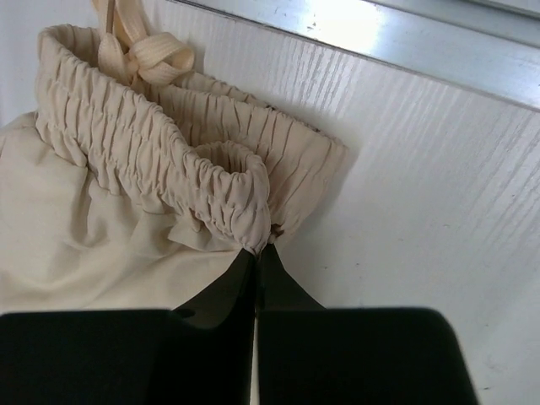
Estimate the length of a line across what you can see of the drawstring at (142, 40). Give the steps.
Actual size ≈ 3.5 cm
Edge pixels: (100, 44), (176, 38)
Size in pixels = √((176 - 100)² + (44 - 38)²) = 76 px
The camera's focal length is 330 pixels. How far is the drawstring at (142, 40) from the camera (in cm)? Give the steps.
Depth = focal length × actual size / size in pixels = 330 × 3.5 / 76 = 15.2 cm
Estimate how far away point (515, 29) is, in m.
0.109
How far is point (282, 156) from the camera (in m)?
0.139
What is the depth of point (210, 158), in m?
0.142
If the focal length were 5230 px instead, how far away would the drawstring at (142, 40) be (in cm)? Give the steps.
Depth = focal length × actual size / size in pixels = 5230 × 3.5 / 76 = 240.9 cm
